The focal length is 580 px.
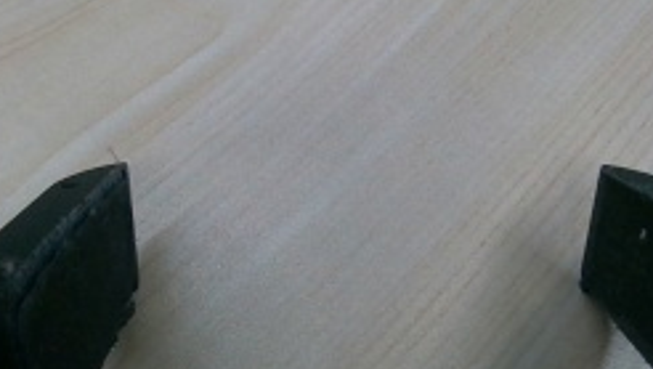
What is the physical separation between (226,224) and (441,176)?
42 millimetres

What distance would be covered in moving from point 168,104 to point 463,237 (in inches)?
2.56

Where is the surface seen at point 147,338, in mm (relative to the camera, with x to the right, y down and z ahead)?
(-31, 26, 98)

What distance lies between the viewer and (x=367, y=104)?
12.0 cm

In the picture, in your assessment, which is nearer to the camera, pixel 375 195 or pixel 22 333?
pixel 22 333

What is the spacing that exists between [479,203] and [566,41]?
0.154 feet

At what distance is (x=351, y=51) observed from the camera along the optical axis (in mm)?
126

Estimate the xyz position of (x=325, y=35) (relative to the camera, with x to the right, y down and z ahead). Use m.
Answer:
(0.000, -0.033, 0.128)

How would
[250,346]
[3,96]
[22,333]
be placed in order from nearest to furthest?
1. [22,333]
2. [250,346]
3. [3,96]

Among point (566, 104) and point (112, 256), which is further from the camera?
point (566, 104)

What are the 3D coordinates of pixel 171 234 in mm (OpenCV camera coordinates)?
(-29, 9, 107)

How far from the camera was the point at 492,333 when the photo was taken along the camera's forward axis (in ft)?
0.329

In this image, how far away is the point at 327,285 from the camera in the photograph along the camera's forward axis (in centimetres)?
10.3

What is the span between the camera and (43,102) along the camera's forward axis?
0.389 feet

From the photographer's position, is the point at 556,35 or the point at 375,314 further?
the point at 556,35

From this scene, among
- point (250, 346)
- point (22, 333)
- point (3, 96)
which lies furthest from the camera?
point (3, 96)

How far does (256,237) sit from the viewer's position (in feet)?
0.350

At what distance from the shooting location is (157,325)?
0.099 meters

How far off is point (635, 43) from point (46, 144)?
12.9 centimetres

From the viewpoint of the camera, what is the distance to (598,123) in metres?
0.119

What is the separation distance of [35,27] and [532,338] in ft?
0.399

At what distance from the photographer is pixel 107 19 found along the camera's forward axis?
0.129 meters

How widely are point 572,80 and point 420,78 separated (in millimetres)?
32
